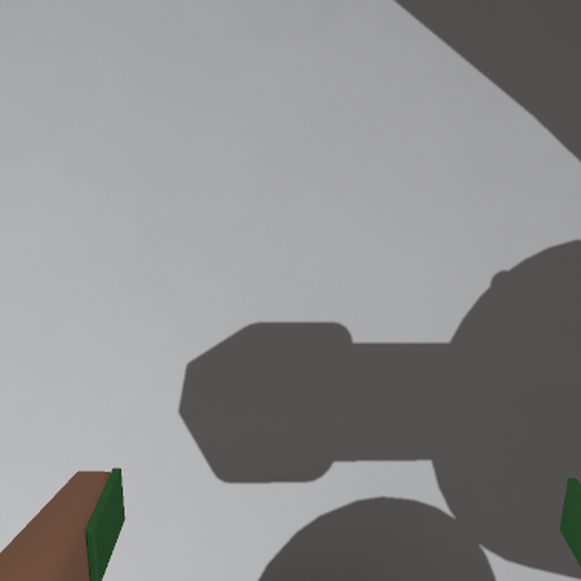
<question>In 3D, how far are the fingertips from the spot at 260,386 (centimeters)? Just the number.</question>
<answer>5</answer>
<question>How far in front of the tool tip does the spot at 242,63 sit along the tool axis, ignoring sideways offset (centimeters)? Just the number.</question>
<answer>8</answer>
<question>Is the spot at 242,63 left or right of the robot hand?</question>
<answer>left</answer>
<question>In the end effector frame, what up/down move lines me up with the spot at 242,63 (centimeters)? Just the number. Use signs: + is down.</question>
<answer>-8</answer>
